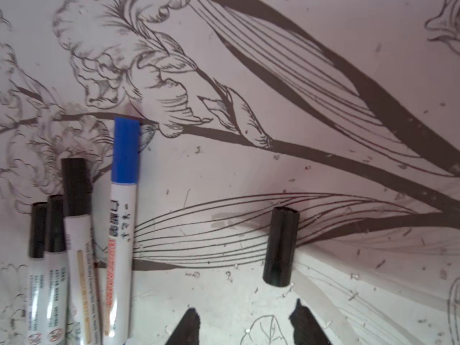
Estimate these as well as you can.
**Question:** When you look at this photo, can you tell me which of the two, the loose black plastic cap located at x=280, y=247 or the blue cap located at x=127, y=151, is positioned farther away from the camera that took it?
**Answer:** The blue cap

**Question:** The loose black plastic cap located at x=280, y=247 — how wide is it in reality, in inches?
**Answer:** Roughly 0.5 inches

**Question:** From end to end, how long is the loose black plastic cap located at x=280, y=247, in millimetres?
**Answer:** Roughly 36 millimetres

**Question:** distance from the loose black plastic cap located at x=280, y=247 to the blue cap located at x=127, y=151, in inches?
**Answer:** Roughly 3.8 inches

